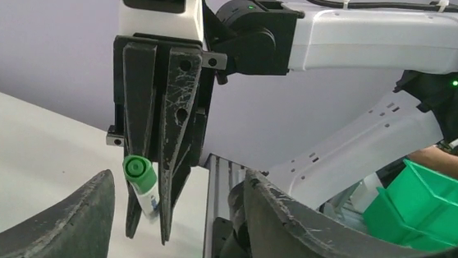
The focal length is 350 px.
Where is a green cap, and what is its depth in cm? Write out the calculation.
Location: (139, 172)
Opposite edges: (129, 181), (150, 161)
Size in the image = √((150 − 129)² + (181 − 161)²) = 29 px
Actual size ≈ 1.3 cm
Depth = focal length × actual size / size in the image = 350 × 1.3 / 29 = 15.7 cm
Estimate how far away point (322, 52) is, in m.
0.325
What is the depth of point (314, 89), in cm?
70.9
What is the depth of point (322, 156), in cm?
42.3
